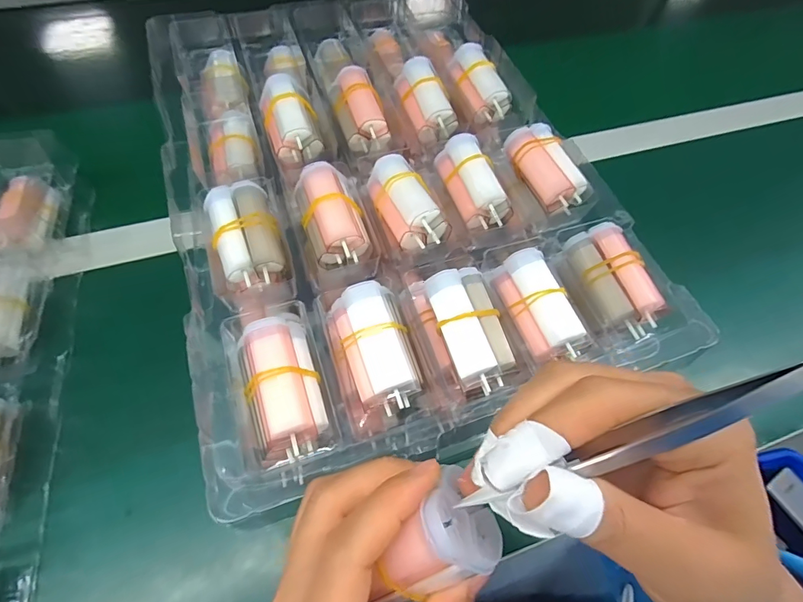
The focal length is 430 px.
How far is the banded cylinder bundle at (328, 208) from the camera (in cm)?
27.0
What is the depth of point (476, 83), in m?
0.333
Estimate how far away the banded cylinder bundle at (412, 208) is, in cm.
27.2
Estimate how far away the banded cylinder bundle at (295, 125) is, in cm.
31.2
